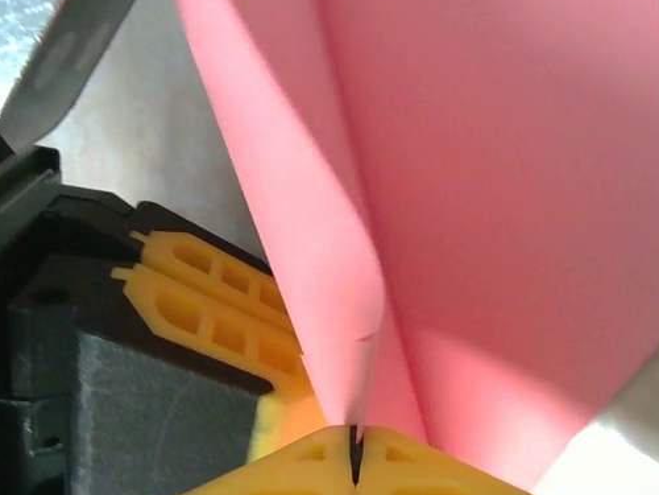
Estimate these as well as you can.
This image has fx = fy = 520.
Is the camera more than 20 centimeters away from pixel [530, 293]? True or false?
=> false
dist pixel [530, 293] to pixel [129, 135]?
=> 15.4 centimeters
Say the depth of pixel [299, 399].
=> 10.4 centimeters
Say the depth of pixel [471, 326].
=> 10.9 centimeters
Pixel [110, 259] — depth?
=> 11.6 centimeters
